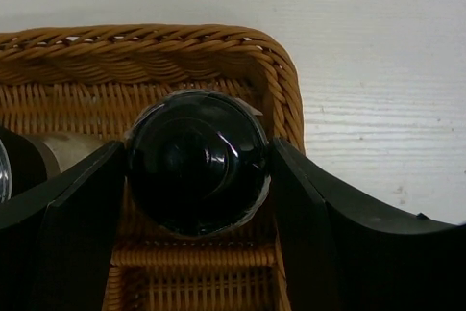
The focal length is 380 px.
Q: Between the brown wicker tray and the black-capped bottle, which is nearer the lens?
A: the black-capped bottle
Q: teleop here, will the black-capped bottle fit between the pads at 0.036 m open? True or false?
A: false
